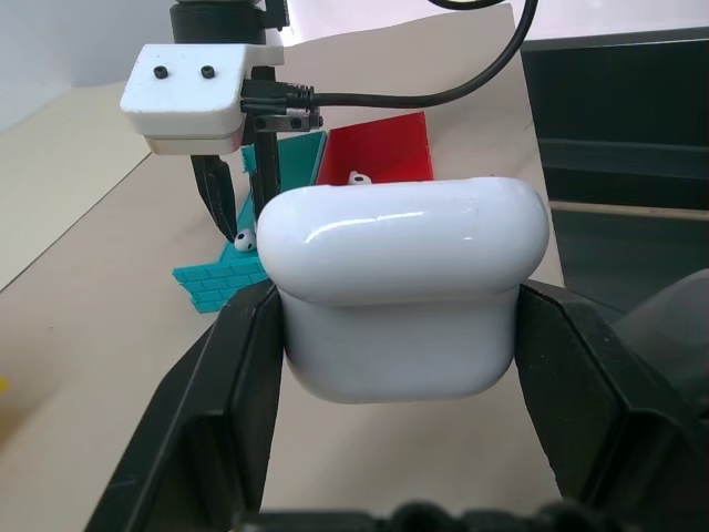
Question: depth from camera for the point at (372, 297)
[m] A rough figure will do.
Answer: approximately 0.08 meters

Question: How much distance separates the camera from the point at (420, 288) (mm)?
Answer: approximately 76 millimeters

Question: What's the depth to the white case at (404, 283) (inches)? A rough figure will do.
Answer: approximately 3 inches

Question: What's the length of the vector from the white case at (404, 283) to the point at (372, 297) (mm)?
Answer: approximately 6 millimeters

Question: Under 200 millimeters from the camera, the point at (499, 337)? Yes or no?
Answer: yes

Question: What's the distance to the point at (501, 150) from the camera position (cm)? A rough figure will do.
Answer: approximately 31 centimeters

